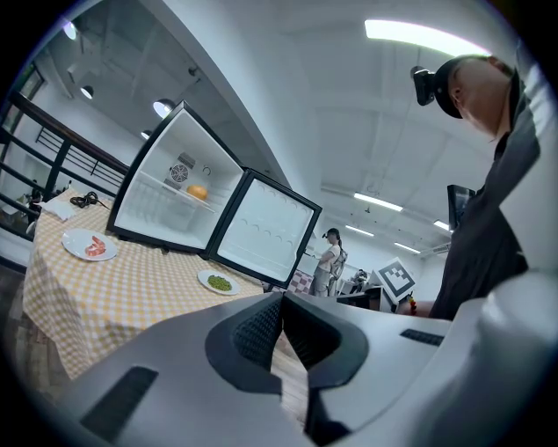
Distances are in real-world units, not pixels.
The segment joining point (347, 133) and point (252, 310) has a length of 3.470 meters.
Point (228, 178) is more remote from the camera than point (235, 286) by 0.196 meters.
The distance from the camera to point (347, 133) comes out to 2.418 meters.
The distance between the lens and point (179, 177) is 0.543 meters.
